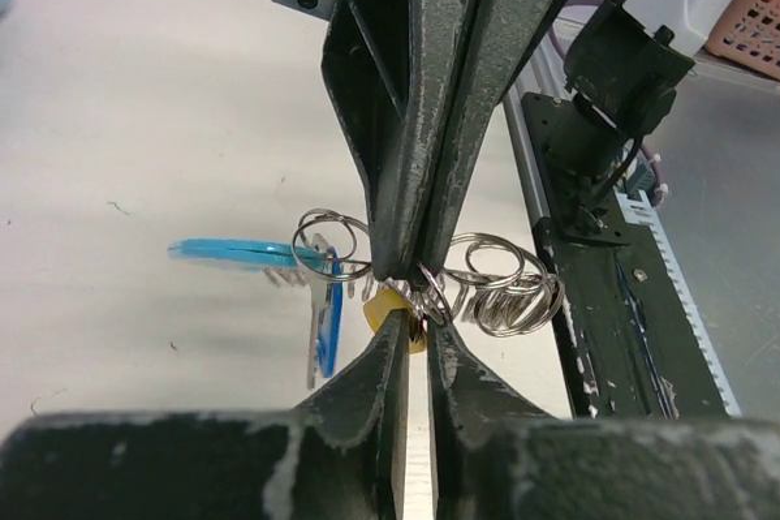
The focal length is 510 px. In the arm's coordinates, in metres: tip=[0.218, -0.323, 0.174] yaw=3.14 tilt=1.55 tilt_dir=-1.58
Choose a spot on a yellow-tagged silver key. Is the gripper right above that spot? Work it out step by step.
Yellow-tagged silver key: pixel (384, 309)
Where the gripper would land: (416, 317)
Offset right in the picture ≈ -0.011 m
Offset up in the picture ≈ -0.007 m
Picture right, in the arm's axes = (cos(yaw), sin(yaw)) = (cos(3.14), sin(3.14)) = (-1.000, 0.002)
Picture up, in the arm's axes = (-sin(yaw), cos(yaw)) = (-0.002, -1.000)
Move = offset right × picture right + offset up × picture up = -0.011 × (-1.000, 0.002) + (-0.007) × (-0.002, -1.000) = (0.011, 0.007) m
New position = tip + move = (0.218, -0.323) + (0.011, 0.007) = (0.229, -0.316) m
Length of the move = √(0.011² + 0.007²) = 0.013 m
Lined up (within 0.02 m)? 0.013 < 0.02, so yes
